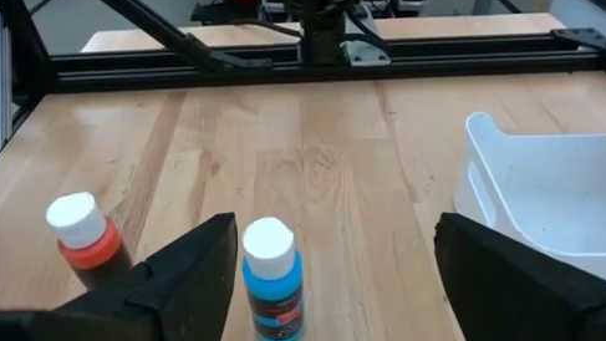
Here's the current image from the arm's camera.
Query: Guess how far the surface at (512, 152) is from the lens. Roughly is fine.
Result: 34 centimetres.
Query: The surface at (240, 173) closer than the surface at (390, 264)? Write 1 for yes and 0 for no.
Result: 0
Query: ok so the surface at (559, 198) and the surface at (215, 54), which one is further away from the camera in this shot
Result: The surface at (215, 54).
